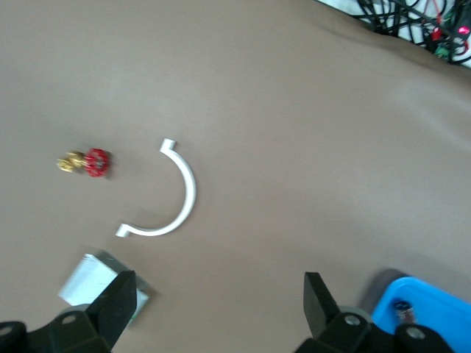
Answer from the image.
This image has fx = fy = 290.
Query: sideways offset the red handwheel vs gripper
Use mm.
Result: Left 232 mm.
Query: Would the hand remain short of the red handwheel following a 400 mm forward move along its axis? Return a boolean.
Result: False
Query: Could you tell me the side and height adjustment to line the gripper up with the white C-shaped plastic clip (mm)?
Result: Left 115 mm / up 90 mm.
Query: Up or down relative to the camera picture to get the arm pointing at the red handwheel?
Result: Up.
